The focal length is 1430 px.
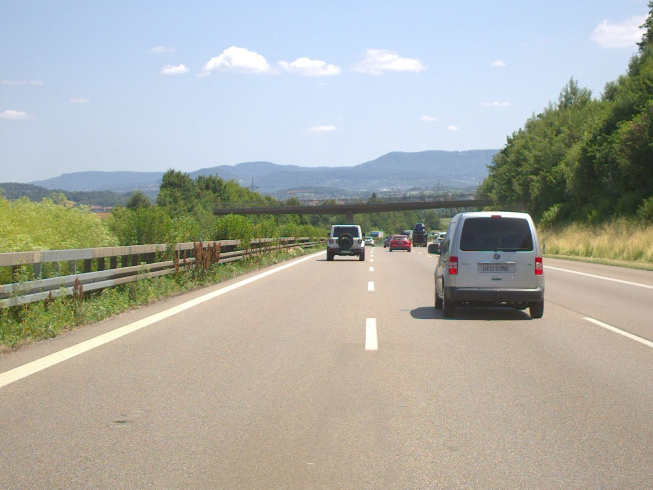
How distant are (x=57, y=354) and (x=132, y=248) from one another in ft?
39.5

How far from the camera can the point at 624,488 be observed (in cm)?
837

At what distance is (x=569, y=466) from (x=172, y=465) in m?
2.53

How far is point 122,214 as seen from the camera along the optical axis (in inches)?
1332

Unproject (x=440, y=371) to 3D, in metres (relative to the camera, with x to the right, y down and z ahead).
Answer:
(1.21, 1.34, 15.23)

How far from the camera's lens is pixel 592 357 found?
16944 millimetres

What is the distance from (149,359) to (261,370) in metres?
1.94

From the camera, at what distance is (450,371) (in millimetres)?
15222

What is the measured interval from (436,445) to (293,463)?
4.33ft

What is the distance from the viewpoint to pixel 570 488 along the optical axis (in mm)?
8381

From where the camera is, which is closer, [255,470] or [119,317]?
[255,470]

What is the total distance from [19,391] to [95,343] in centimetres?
541

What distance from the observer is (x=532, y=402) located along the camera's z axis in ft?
40.8

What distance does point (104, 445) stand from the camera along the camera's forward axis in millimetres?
9965

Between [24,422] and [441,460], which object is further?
[24,422]

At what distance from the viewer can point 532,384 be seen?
14.1 meters

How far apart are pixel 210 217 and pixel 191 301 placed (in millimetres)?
27330

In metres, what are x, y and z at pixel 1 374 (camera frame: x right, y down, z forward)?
(-3.28, 1.30, 14.51)

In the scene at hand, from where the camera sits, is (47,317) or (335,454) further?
(47,317)

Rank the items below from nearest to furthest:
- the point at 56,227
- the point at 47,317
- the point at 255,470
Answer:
the point at 255,470 < the point at 47,317 < the point at 56,227

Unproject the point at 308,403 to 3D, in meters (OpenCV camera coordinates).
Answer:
(-0.16, 1.36, 12.35)

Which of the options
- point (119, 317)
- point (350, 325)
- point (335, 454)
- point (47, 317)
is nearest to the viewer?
point (335, 454)

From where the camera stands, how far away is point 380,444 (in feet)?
33.1
